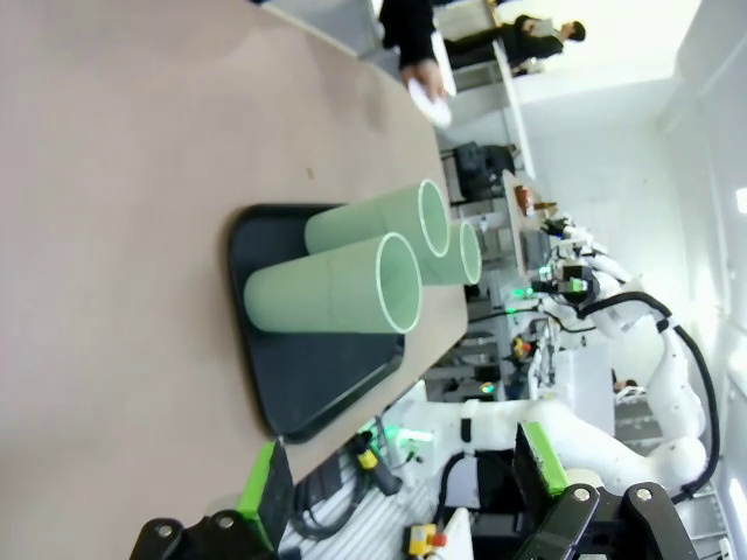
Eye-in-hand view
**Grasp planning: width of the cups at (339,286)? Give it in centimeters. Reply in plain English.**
Side to side, the width of the cups at (339,286) is about 7.3 centimeters.

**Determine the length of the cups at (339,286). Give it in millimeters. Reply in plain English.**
The estimated length of the cups at (339,286) is 171 millimeters.

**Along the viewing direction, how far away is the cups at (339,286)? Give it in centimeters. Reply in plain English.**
The estimated depth of the cups at (339,286) from the camera is 34.4 centimeters.

